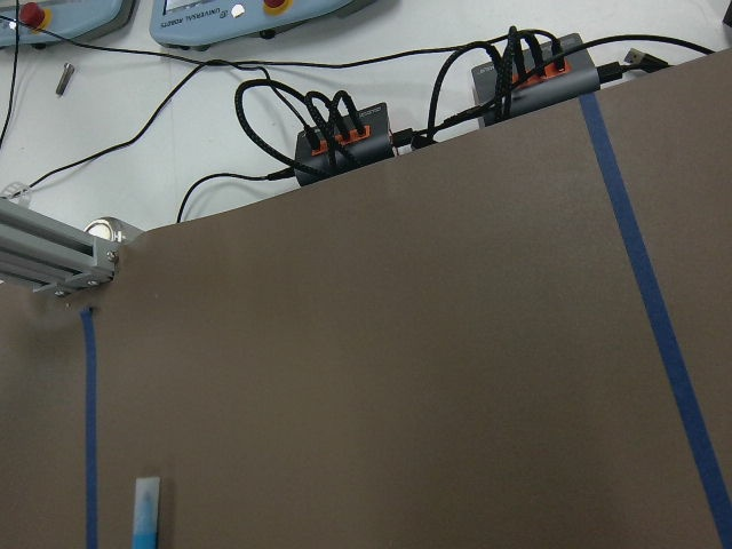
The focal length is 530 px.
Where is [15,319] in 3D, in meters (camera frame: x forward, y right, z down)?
(0.458, -0.305, 0.041)

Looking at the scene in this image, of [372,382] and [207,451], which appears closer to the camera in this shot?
[372,382]

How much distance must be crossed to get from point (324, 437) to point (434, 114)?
0.837ft

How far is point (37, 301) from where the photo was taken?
17.84 inches

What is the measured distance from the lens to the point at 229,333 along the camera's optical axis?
0.39 metres

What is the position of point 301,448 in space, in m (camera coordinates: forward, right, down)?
(0.347, -0.043, 0.116)

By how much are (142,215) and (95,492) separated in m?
0.30

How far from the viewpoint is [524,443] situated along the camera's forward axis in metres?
0.30

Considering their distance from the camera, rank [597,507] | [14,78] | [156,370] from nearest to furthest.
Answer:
[597,507] → [156,370] → [14,78]

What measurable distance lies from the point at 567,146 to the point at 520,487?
8.30 inches

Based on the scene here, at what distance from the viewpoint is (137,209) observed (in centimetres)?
58.7

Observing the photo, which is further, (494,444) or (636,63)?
(636,63)

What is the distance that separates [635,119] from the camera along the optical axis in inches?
12.95

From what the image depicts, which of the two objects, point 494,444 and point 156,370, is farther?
point 156,370

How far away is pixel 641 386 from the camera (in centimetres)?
29.2

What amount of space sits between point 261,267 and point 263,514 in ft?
0.55

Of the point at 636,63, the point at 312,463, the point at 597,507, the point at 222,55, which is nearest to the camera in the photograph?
the point at 597,507

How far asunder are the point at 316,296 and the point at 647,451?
221 mm

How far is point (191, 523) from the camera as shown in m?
0.36

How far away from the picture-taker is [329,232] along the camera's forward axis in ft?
1.25

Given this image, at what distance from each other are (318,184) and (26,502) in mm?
334

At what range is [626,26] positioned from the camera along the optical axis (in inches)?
18.01

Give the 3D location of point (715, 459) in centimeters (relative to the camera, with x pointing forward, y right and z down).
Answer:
(27.2, 18.1, 9.7)
